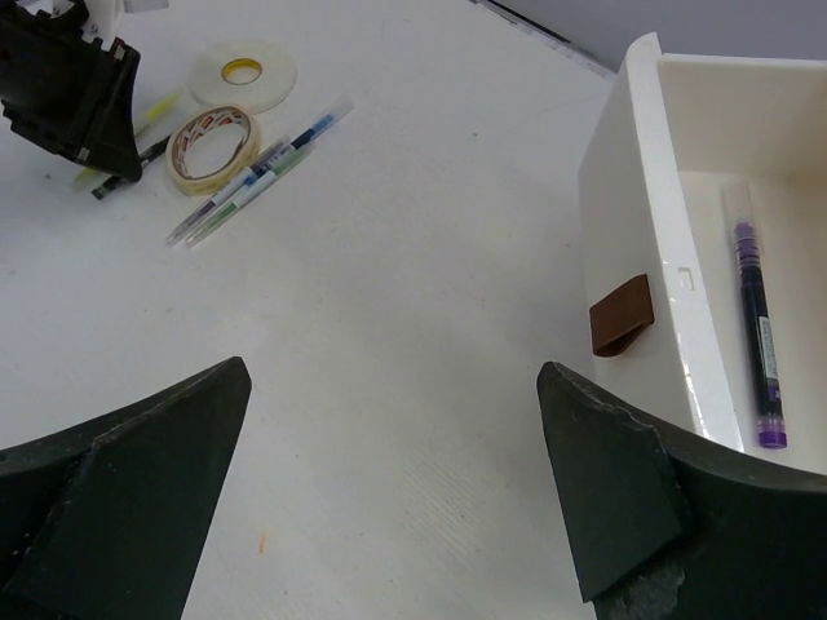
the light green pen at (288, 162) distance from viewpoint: 48.2 cm
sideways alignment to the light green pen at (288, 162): Left by 11.6 cm
